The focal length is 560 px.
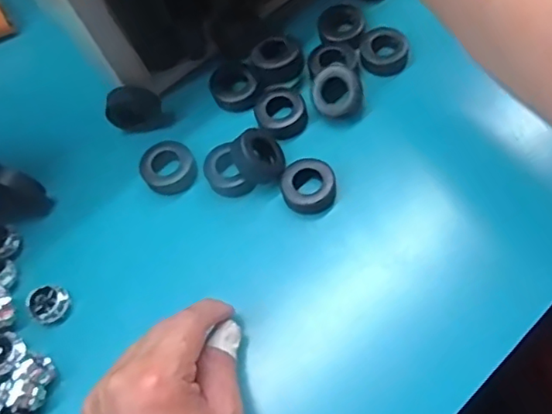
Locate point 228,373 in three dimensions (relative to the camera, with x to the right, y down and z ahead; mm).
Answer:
(-25, 94, 321)

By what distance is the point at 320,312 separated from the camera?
1.177 ft

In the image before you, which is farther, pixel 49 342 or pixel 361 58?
pixel 361 58

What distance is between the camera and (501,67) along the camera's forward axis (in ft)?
1.028

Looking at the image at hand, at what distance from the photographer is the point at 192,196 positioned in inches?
16.17

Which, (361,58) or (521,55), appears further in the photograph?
(361,58)

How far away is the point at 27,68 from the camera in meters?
0.525

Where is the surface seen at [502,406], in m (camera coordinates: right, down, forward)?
(0.216, 0.190, 0.507)

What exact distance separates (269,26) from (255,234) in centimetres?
18.4

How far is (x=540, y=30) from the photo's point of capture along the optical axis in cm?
27.9

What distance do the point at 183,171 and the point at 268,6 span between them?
16.1 centimetres

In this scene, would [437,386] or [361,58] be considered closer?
[437,386]

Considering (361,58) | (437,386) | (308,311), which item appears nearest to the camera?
(437,386)

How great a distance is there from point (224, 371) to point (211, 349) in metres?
0.017

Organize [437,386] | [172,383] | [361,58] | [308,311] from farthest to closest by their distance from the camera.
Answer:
[361,58] > [308,311] > [437,386] > [172,383]

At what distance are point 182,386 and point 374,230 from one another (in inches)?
6.17

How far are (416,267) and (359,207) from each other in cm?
5.7

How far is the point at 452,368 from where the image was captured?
32.7 centimetres

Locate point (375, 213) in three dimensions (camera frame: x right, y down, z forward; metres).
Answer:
(0.069, 0.005, 0.376)

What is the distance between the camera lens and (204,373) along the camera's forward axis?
319 mm

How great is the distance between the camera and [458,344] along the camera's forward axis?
33.0 centimetres

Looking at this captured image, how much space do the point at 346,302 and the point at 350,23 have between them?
233mm

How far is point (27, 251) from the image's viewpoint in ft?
1.350
